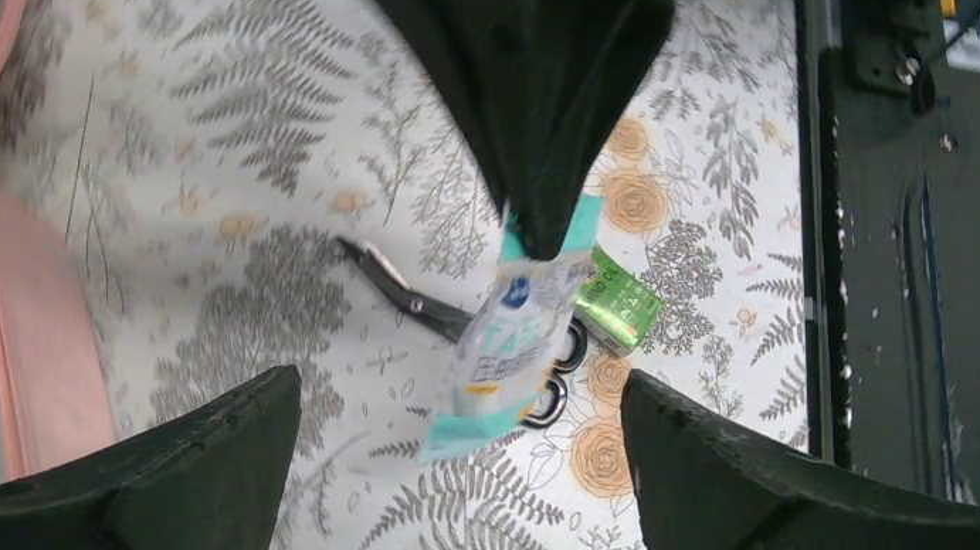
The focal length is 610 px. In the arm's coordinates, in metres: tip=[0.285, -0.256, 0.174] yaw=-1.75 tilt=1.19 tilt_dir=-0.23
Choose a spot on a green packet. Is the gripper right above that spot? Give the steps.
Green packet: at (619, 308)
Going straight down, the gripper lands at: (419, 445)
Gap right in the image ≈ 0.100 m
Gap up in the image ≈ 0.070 m
Image right, in the arm's axes = (cos(yaw), sin(yaw)) = (cos(-1.75), sin(-1.75)) = (-0.178, -0.984)
Image up, in the arm's axes = (-sin(yaw), cos(yaw)) = (0.984, -0.178)
Move = gap right × image right + gap up × image up = 0.100 × (-0.178, -0.984) + 0.070 × (0.984, -0.178) = (0.051, -0.111) m
Target = tip + move = (0.285, -0.256) + (0.051, -0.111) = (0.336, -0.367) m
Length of the move = √(0.051² + (-0.111)²) = 0.122 m
Lined up (within 0.02 m)? 0.122 ≥ 0.02, so no
